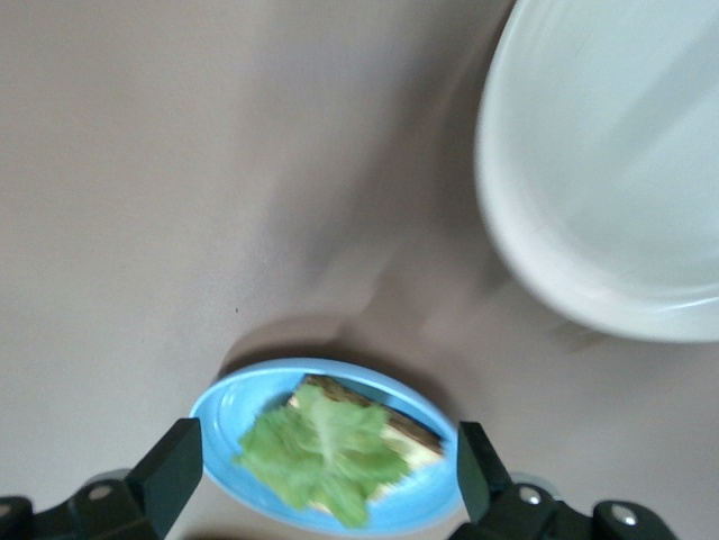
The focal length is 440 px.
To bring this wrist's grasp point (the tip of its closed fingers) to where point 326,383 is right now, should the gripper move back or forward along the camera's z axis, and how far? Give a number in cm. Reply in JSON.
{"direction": "forward", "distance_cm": 9.9}

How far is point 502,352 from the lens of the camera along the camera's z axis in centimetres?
25.6

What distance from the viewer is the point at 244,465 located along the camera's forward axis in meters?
0.307

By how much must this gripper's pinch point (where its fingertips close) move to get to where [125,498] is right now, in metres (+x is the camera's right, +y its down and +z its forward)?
(-0.047, -0.004, -0.059)

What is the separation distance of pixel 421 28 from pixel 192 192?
135 millimetres

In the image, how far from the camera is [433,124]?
186mm

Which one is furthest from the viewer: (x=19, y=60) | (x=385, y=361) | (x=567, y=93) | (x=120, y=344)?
(x=120, y=344)

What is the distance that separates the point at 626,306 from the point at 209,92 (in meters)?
0.218

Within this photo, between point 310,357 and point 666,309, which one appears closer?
point 666,309

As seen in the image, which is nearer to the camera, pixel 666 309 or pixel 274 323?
pixel 666 309

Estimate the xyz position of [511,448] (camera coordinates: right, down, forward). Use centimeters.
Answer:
(10.6, 12.5, 30.6)

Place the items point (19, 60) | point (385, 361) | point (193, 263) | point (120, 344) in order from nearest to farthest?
point (19, 60) < point (193, 263) < point (385, 361) < point (120, 344)

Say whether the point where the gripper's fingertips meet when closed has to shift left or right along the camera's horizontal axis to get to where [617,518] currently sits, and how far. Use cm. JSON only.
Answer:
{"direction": "right", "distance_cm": 6.7}

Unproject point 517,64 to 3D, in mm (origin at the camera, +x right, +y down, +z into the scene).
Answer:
(56, -74, 155)

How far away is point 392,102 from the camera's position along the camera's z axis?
18.3 cm

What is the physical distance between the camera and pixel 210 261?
248 millimetres

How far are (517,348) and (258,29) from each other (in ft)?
0.685

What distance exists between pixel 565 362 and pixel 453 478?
118mm

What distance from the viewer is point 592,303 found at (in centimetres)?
20.6

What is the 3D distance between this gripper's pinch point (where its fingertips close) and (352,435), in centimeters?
12.1

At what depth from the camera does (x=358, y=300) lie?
24.9 centimetres

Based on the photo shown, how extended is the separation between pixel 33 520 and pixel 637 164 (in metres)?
0.231

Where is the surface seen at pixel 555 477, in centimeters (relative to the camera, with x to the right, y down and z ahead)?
(14.3, 15.2, 31.8)

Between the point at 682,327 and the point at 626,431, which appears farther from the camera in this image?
the point at 626,431

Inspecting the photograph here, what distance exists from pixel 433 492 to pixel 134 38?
1.081 feet

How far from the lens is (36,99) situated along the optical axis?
0.676ft

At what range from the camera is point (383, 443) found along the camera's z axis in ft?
0.954
